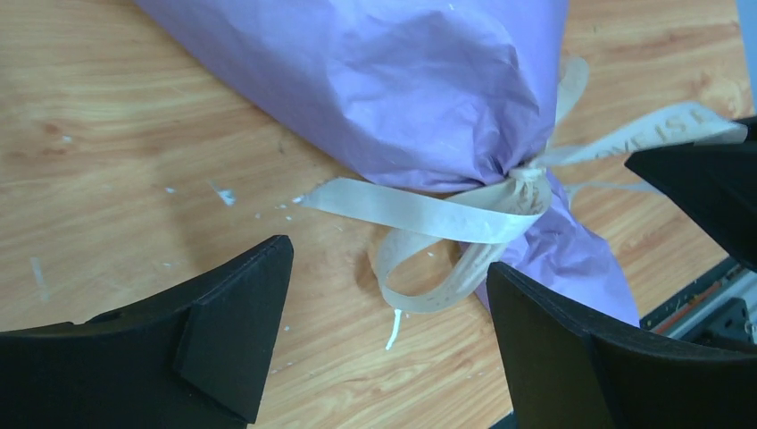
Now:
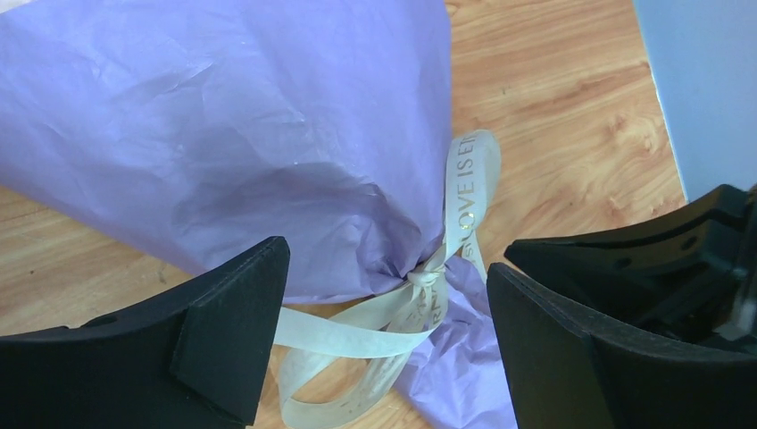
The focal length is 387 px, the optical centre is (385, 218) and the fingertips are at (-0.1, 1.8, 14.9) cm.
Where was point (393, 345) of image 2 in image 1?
[496, 228]
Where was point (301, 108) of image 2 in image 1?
out of view
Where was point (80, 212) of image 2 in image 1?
[247, 43]
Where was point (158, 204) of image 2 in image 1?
[322, 34]
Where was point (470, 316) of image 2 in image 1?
[562, 224]
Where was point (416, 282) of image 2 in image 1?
[519, 177]
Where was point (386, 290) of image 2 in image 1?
[491, 181]
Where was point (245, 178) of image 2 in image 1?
[405, 16]
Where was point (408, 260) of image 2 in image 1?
[516, 151]
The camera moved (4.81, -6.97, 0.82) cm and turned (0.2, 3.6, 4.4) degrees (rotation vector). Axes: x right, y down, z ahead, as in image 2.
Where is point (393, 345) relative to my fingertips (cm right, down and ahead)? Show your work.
Match in image 1: (496, 228)
Lens distortion: small
Without the rotation = (496, 228) rotated by (-0.2, -3.6, -4.4) degrees = (471, 222)
Parallax in y = 222 − 345 = -123 px
Pixels from centre = 222 − 218 = 4 px
Depth = (focal length × move down − pixels from centre × move ahead) / parallax = (387 × (-6.97) − 4 × 0.82) / (-123) = (-2697.39 − 3.28) / (-123) = -2700.67 / (-123) = 22.0 cm
Right of the camera = (x − centre x) × depth / focal length = (393 − 385) × 22.0 / 387 = 0.5 cm
Down from the camera = (y − centre y) × depth / focal length = (345 − 218) × 22.0 / 387 = 7.2 cm
From the fingertips = (right, down, depth) − fingertips = (0.5, 7.2, 22.0) − (-0.1, 1.8, 14.9) = (0.6, 5.4, 7.1) cm
Between the fingers? no
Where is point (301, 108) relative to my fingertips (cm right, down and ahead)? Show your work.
Match in image 1: out of view, so can't triangulate
Estimated depth ≈ 15.6 cm
Right of the camera = (x − centre x) × depth / focal length = (301 − 385) × 15.6 / 387 = -3.4 cm
Down from the camera = (y − centre y) × depth / focal length = (108 − 218) × 15.6 / 387 = -4.4 cm
From the fingertips = (right, down, depth) − fingertips = (-3.4, -4.4, 15.6) − (-0.1, 1.8, 14.9) = (-3.3, -6.2, 0.7) cm
Between the fingers? no
